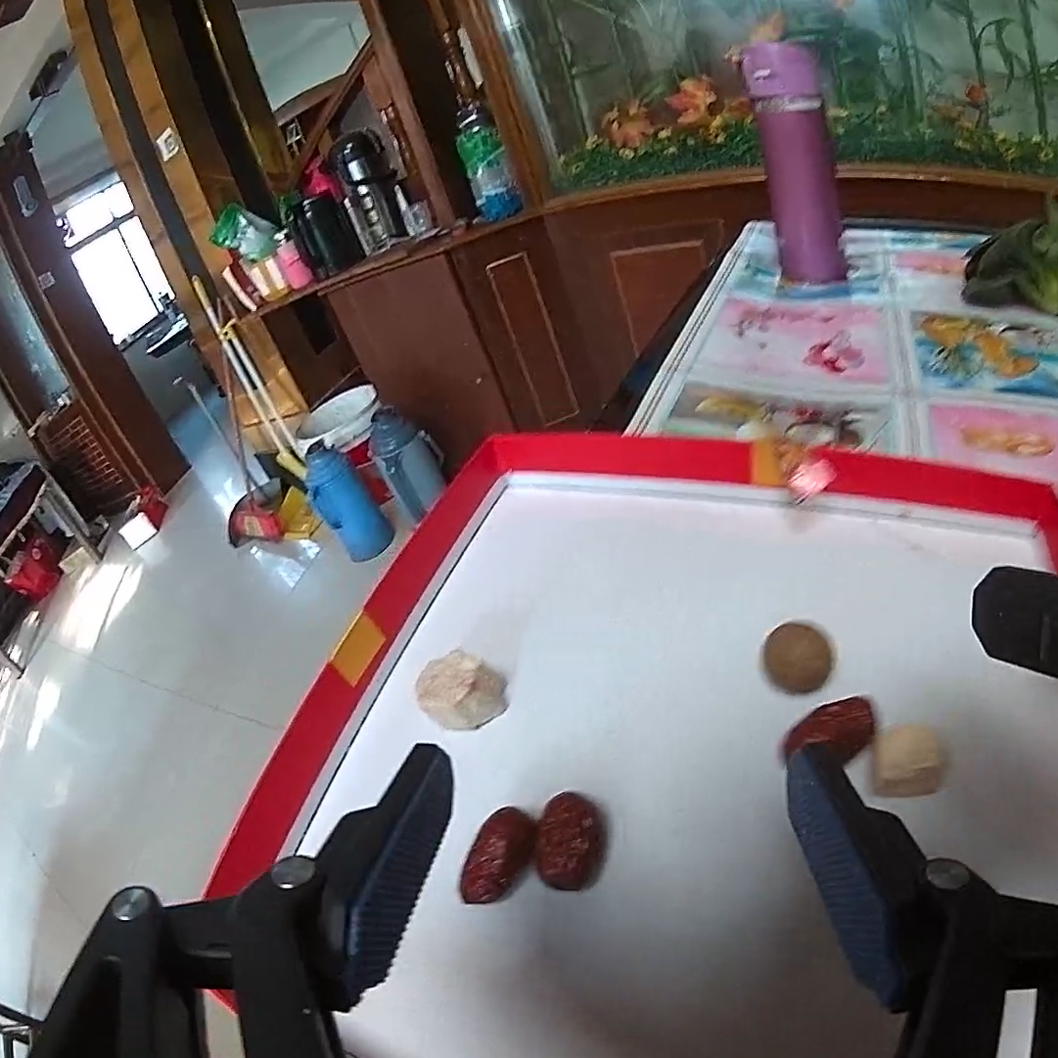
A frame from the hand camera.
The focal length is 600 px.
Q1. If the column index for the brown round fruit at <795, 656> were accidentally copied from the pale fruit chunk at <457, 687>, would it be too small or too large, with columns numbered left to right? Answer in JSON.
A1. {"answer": "too small"}

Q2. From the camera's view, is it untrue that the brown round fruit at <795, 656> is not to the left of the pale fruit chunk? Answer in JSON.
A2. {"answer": "no"}

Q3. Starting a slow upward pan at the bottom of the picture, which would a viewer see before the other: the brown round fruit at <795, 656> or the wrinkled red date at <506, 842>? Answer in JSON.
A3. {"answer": "the wrinkled red date"}

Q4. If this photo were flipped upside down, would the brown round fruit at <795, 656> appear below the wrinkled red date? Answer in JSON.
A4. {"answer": "yes"}

